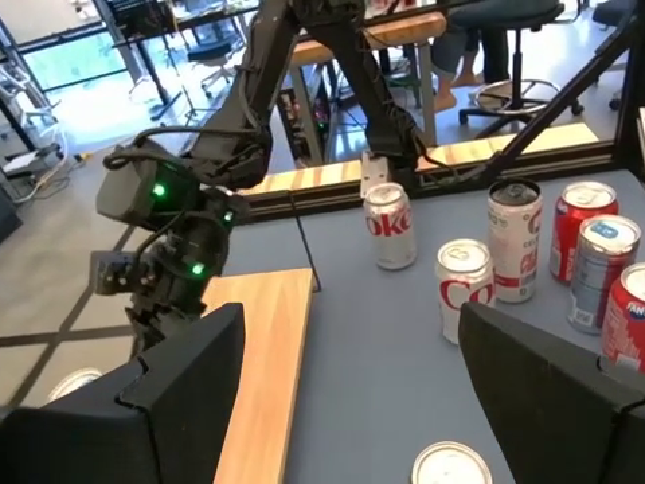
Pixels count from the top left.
In this image, the depth of the point at (x=160, y=22) is roughly 162.8 in.
Looking through the camera, the point at (x=61, y=184) is about 137.1 in away.
The point at (x=552, y=421) appears at a camera distance of 2.8 in.
The point at (x=86, y=281) is at a depth of 87.8 in.
The camera sees the point at (x=200, y=401) at a depth of 3.0 in.
Measured in 3D, the distance from the point at (x=160, y=22) to the point at (x=86, y=281) is 119.0 in.
